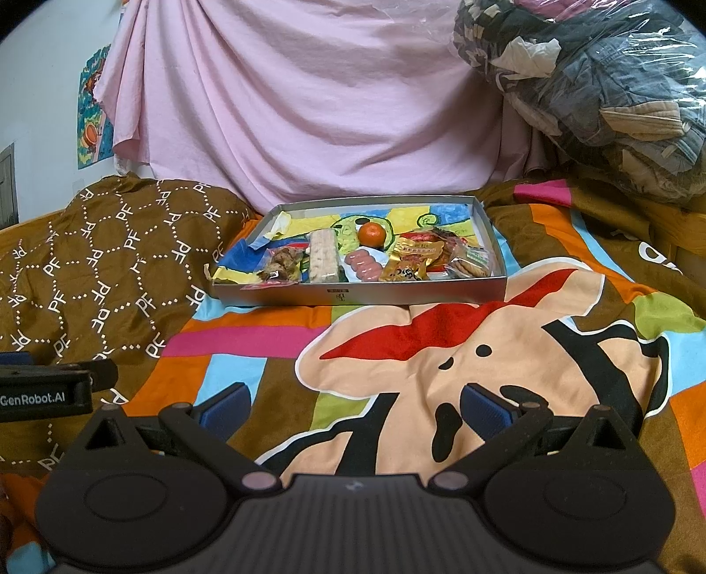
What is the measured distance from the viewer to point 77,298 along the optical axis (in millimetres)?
333

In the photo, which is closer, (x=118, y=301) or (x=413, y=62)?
(x=118, y=301)

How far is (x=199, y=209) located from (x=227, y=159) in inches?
6.03

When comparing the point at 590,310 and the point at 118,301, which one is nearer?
the point at 590,310

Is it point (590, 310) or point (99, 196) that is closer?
point (590, 310)

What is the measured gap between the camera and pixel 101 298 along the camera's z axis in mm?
356

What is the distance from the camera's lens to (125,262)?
0.396 meters

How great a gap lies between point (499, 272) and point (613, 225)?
21.5 cm

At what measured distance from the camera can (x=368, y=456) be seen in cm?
20.6

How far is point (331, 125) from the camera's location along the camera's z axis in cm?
55.8

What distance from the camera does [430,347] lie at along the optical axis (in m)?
0.304

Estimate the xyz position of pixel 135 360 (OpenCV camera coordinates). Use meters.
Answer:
(-0.247, 0.061, 0.303)

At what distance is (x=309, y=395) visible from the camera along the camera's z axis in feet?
0.949

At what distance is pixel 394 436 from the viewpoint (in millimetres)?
224

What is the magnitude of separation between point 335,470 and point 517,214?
393 mm

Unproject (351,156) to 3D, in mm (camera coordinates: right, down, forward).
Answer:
(-9, -283, 575)

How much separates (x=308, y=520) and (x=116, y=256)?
513 mm

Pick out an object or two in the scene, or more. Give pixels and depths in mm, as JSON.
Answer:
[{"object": "pink cloth", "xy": [309, 101], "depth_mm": 549}, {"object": "long pale rice bar", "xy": [323, 261], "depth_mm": 393}, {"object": "flat grey metal tray", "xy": [358, 295], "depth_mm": 355}, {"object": "bright cartoon bedsheet", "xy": [441, 353], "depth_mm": 288}]
